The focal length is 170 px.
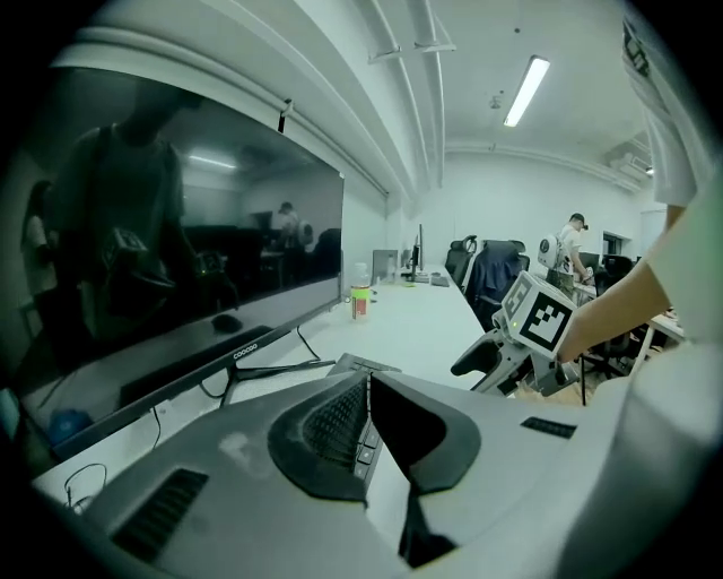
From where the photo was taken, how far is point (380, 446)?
0.587 feet

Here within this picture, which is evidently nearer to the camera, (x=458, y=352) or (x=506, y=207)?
(x=458, y=352)

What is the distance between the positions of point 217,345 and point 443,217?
3.161 meters

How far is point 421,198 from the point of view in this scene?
269.6 cm

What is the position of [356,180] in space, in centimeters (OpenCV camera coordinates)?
(-6.4, -94.1, 131.6)

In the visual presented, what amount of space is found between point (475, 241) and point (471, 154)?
2244mm

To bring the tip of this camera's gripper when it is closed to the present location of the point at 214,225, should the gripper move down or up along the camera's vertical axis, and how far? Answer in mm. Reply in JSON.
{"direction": "up", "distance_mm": 132}

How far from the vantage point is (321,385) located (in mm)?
82

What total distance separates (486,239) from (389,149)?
2116 millimetres

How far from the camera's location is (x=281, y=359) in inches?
14.72

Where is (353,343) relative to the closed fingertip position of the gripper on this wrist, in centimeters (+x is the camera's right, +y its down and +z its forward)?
(-3.8, 9.4, 34.9)

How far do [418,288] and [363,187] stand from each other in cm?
107.4

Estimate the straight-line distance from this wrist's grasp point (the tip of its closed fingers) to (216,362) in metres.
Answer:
0.226

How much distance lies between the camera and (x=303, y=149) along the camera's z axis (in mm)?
265

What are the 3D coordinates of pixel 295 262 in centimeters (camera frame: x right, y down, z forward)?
(-13.2, -5.2, 31.3)

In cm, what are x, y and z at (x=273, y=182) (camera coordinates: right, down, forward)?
(-14.5, -17.3, 23.0)

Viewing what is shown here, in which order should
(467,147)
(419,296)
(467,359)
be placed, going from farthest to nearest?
(467,147), (419,296), (467,359)

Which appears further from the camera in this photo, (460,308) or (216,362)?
(460,308)

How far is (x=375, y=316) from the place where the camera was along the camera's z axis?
2.129 feet

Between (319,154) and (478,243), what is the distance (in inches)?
105.37

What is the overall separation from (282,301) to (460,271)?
1390 millimetres

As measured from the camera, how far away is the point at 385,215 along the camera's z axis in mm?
2123

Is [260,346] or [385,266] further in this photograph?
[385,266]

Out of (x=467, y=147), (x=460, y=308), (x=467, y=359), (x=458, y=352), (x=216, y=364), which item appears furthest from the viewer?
(x=467, y=147)

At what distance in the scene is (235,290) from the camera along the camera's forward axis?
0.676ft

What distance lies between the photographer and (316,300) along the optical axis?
0.395 meters

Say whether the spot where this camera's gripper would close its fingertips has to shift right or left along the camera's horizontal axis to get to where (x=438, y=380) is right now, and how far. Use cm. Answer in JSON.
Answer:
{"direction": "right", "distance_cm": 14.5}
